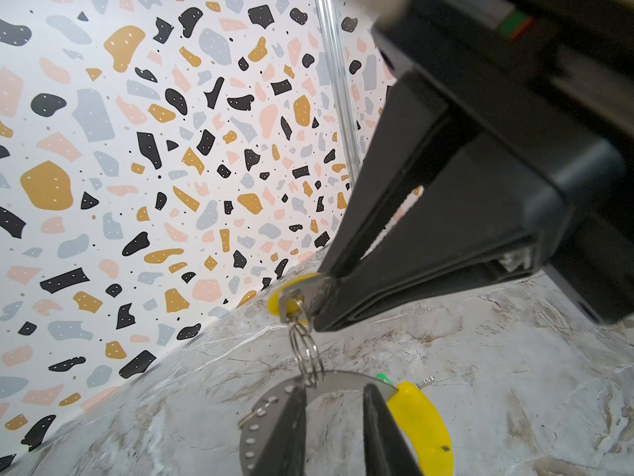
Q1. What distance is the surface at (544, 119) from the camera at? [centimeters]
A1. about 4.7cm

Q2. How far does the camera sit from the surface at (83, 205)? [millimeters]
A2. about 455mm

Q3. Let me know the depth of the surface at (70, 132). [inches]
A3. about 17.2in

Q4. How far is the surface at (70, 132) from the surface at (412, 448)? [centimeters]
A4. about 58.1cm

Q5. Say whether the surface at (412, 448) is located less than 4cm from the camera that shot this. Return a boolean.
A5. false

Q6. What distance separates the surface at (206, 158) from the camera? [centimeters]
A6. about 56.3cm

